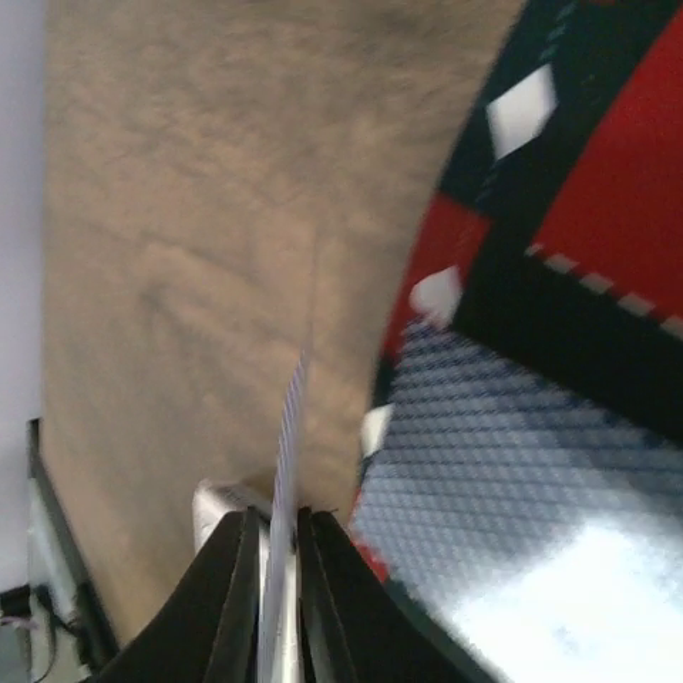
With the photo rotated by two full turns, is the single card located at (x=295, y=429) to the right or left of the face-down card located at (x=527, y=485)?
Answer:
left
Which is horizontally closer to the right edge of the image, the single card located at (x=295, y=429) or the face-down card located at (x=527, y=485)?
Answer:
the face-down card
